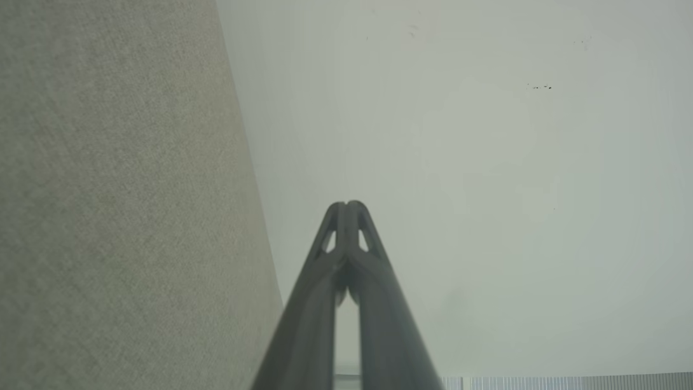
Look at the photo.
In camera coordinates, the spot at <517, 13> has a depth of 19in.
The camera is separated from the spot at <72, 88> by 6in.
The distance from the camera to the spot at <134, 109> is 7in.
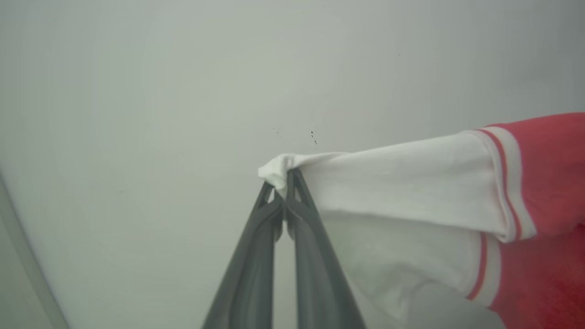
In camera coordinates, the spot at <148, 172> has a depth of 22in.
The camera is separated from the spot at <155, 156> by 22in.
The distance from the camera to the spot at <309, 64> is 24in.
